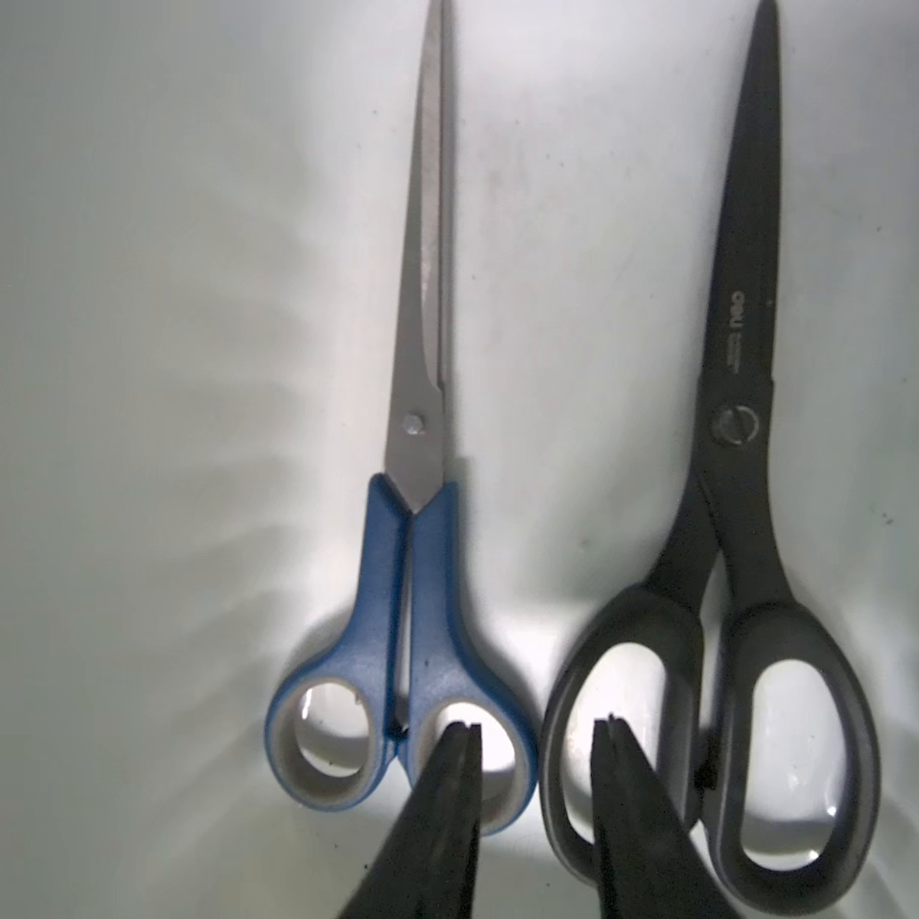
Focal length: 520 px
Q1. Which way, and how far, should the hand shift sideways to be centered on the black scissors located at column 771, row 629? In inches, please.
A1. 2.0 inches right to line up with the black scissors located at column 771, row 629.

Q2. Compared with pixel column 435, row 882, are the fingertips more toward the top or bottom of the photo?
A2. The fingertips are nearer the top of the photo than pixel column 435, row 882.

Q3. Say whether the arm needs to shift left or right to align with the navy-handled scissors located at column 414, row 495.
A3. Left, as far as I can tell.

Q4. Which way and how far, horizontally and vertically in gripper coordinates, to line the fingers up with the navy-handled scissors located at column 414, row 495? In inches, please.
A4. The alignment correction needed for the navy-handled scissors located at column 414, row 495 in gripper coordinates is 1.0 inches left and 1.1 inches up.

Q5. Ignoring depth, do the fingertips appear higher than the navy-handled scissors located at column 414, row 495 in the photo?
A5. No.

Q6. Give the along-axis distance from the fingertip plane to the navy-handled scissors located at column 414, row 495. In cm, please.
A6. 3.8 centimetres ahead.

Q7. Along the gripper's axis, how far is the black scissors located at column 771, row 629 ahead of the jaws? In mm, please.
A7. It's 18 millimetres.

